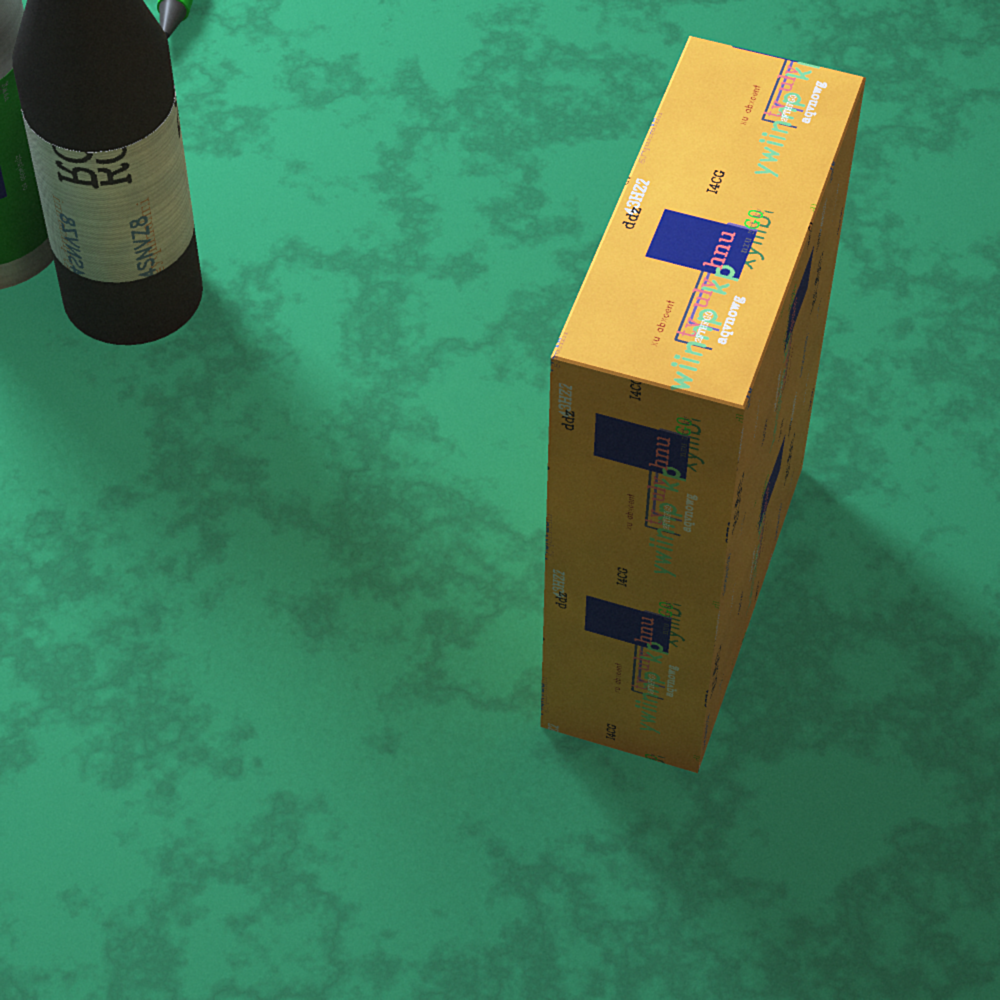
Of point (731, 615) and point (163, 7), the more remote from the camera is point (163, 7).
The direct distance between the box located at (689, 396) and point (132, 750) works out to 29 cm.
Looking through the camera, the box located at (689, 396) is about 75 cm away.
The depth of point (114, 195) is 98 cm.
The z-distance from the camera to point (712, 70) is 84 cm.
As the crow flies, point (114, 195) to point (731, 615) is 30 cm.
